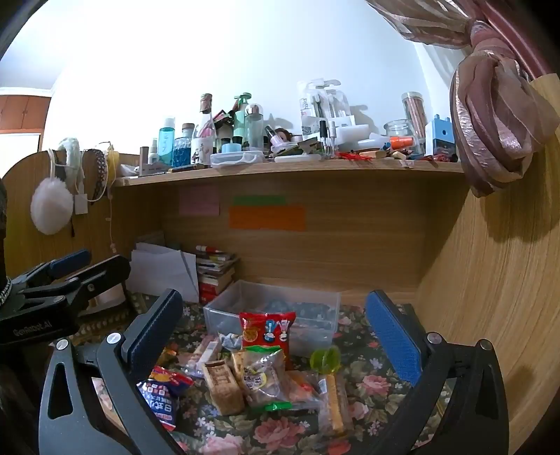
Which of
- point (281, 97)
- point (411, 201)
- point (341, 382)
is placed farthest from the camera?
point (281, 97)

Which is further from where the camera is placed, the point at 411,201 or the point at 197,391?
the point at 411,201

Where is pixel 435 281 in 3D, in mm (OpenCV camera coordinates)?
(343, 106, 357)

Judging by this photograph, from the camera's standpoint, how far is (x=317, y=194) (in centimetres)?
50.0

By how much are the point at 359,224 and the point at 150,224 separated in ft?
1.936

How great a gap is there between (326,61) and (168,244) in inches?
28.49

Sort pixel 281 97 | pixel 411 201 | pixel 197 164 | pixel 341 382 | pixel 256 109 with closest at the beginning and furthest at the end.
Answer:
pixel 341 382 → pixel 197 164 → pixel 256 109 → pixel 411 201 → pixel 281 97

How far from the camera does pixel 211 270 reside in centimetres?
49.0

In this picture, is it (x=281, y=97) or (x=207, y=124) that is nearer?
(x=207, y=124)

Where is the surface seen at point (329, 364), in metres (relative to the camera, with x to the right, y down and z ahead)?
(0.089, 0.212, 0.290)

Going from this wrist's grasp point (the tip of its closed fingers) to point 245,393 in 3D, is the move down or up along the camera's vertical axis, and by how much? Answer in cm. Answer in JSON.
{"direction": "down", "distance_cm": 16.8}

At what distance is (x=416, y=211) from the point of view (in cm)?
43.7

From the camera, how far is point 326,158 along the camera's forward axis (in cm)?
28.9

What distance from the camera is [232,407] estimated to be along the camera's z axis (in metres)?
0.205

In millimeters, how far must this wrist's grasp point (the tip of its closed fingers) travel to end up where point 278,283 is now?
451

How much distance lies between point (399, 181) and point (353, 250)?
20.1 cm

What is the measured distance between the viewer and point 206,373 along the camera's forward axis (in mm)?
235

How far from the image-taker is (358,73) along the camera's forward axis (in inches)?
16.57

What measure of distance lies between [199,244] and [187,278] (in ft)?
0.464

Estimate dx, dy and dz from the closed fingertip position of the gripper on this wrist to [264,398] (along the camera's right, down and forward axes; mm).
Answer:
(-13, 164, 72)

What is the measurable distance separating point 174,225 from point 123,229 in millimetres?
178

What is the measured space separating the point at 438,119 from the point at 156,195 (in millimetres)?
755

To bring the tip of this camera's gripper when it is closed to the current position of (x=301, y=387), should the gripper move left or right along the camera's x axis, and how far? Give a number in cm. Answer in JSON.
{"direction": "right", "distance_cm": 3.4}

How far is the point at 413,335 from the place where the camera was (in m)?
0.062

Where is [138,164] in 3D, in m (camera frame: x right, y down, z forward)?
(-0.396, -0.196, 0.520)

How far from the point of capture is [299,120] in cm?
49.1
